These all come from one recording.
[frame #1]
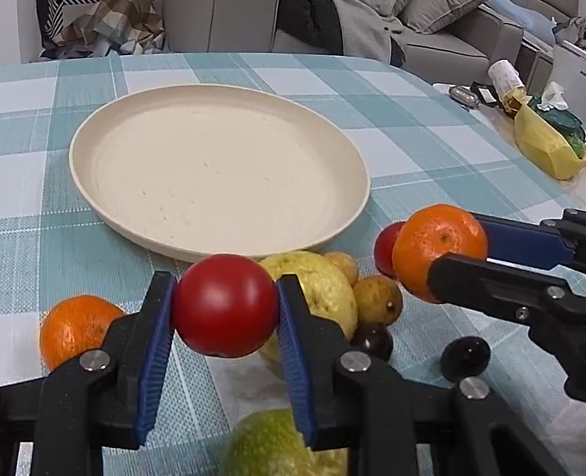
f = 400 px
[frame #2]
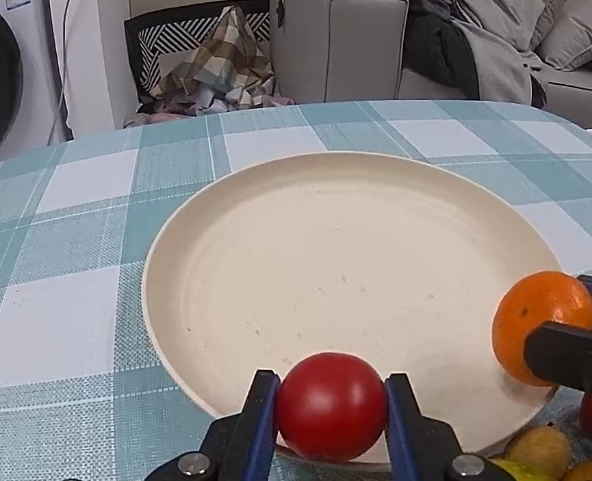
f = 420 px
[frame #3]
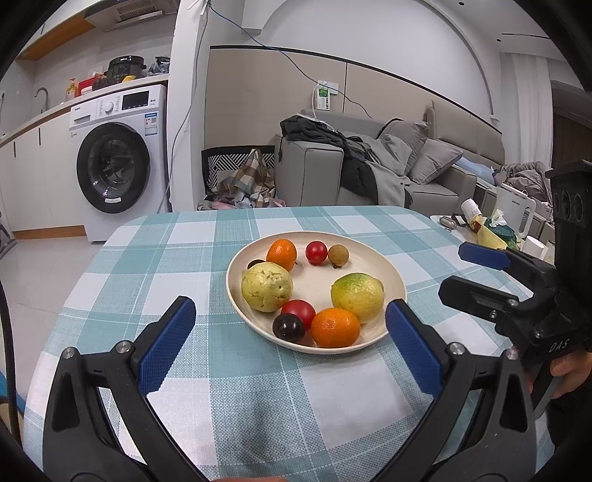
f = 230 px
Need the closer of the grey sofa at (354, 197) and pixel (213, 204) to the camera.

the grey sofa at (354, 197)

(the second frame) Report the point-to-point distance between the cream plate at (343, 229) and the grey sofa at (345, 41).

736 millimeters

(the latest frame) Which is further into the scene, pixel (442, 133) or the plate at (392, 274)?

pixel (442, 133)

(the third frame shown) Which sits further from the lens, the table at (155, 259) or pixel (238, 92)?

pixel (238, 92)

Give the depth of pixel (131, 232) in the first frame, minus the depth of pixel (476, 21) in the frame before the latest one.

-824 millimeters

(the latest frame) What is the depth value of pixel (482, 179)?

1368 millimeters

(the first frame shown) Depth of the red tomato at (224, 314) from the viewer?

105 millimeters

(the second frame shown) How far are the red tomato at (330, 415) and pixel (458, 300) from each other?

121 millimeters

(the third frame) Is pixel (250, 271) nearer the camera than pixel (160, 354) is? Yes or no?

no

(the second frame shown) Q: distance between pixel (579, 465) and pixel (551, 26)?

1497 millimeters

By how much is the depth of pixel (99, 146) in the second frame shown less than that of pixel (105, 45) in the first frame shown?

879 millimeters

